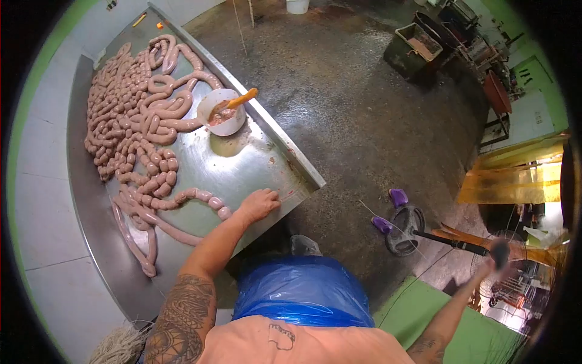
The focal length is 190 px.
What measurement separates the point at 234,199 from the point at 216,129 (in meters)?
0.250

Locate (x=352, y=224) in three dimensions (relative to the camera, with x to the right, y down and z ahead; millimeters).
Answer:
(494, 308, 1432)

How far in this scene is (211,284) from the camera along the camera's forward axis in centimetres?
29.6

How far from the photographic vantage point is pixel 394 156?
150.2 cm

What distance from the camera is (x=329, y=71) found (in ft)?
5.112

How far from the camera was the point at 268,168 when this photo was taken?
0.634 meters

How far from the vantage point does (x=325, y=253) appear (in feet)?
4.722

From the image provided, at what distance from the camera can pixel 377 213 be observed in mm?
1436

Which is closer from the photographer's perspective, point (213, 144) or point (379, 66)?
point (213, 144)

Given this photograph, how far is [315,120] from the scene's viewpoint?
150.0 cm

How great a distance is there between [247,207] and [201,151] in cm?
32.0

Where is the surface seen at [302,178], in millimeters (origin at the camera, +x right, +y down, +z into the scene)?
(38, -24, 635)

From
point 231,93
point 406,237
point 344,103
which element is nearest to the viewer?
point 231,93

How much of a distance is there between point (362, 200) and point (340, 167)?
1.086 ft

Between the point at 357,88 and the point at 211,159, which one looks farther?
the point at 357,88

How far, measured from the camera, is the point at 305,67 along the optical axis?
5.100 feet

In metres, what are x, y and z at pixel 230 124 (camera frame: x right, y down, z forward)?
(-0.195, -0.195, 0.551)

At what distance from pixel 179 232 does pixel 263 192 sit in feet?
1.247

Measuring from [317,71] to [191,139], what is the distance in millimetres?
1459

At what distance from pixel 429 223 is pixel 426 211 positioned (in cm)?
11.8

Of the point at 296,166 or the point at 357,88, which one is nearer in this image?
the point at 296,166

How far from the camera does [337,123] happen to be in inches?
59.44

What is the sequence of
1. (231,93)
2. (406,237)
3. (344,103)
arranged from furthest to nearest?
(344,103), (406,237), (231,93)
